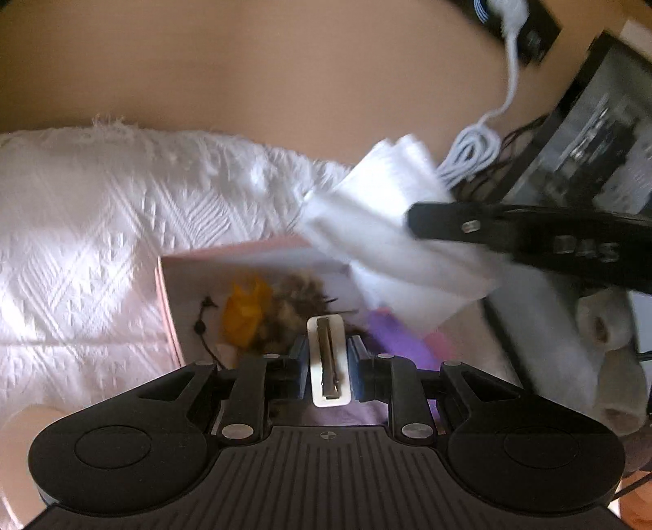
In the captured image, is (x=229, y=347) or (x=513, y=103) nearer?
(x=229, y=347)

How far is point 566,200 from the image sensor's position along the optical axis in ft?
0.840

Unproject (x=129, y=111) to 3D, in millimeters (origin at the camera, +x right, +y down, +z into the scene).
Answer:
(-164, -133, 188)

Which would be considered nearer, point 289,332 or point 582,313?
point 289,332

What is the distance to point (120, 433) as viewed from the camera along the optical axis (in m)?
0.048

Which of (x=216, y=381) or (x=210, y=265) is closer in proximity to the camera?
(x=216, y=381)

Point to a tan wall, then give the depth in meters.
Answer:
(265,73), 0.214 meters

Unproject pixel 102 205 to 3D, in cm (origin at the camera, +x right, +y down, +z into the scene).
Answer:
(-16.5, -4.8, 17.6)

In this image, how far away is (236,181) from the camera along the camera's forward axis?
0.254 m

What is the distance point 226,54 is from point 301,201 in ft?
0.532

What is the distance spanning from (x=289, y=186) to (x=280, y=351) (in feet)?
0.540

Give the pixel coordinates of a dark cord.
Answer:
(200,326)

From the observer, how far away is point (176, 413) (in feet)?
0.199

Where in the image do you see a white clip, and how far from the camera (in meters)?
[329,363], 0.127 meters

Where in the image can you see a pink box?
[169, 310]

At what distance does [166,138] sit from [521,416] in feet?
0.924

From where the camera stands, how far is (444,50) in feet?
0.755

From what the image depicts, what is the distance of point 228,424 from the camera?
61 mm

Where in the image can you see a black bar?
(530, 241)

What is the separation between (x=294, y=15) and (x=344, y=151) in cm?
15.8

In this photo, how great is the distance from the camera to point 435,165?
36.2 centimetres

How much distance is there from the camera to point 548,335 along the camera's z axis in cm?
28.2
